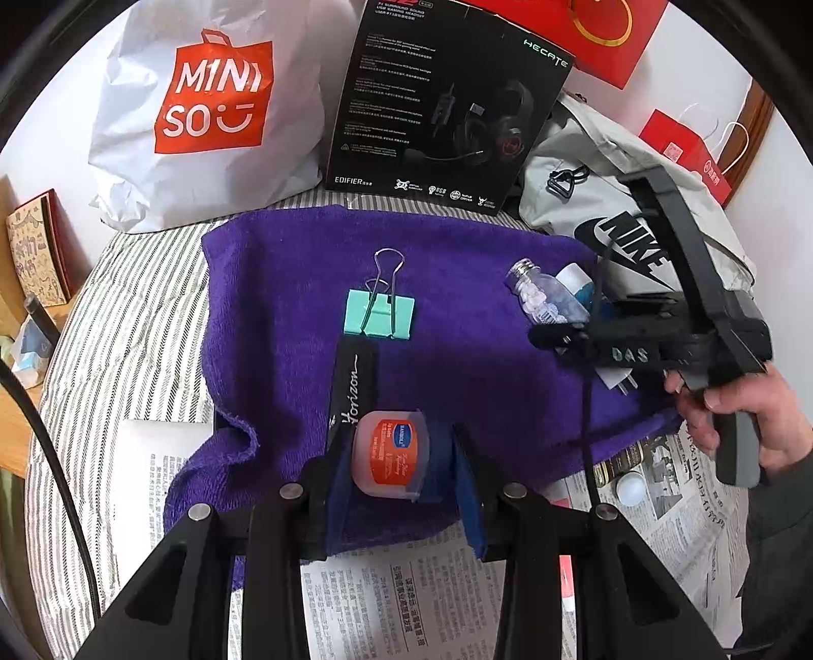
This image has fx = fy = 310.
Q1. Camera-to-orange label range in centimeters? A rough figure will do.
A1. 10 centimetres

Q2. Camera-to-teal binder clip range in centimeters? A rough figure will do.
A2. 19 centimetres

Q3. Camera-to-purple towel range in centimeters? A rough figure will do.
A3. 20 centimetres

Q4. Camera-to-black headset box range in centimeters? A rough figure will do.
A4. 22 centimetres

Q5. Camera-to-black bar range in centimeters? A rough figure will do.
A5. 16 centimetres

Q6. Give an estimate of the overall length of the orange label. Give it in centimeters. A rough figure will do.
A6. 2 centimetres

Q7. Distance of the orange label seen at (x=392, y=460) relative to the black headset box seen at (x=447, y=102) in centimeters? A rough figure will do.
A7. 30 centimetres

